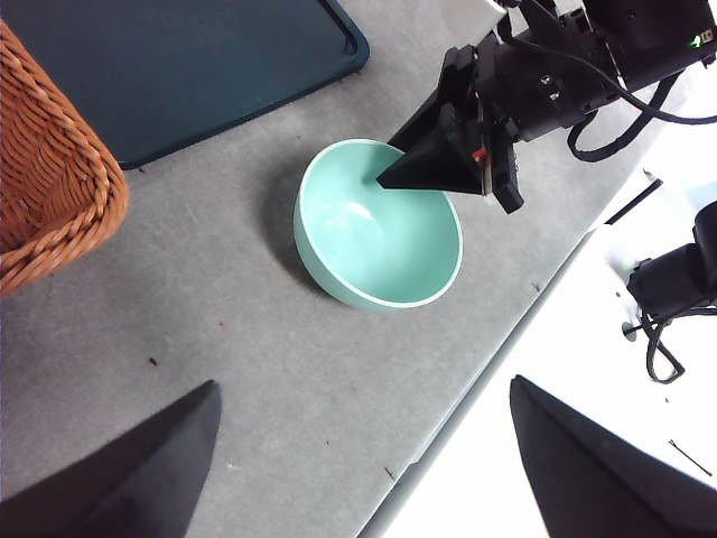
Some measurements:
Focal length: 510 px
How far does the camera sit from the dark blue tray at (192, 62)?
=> 14.4 in
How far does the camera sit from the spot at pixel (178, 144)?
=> 13.3 in
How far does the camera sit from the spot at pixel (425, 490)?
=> 13.1 in
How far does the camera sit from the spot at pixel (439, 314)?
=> 15.5 in
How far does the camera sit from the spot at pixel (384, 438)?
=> 13.1 in
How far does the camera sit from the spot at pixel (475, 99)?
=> 12.9 in
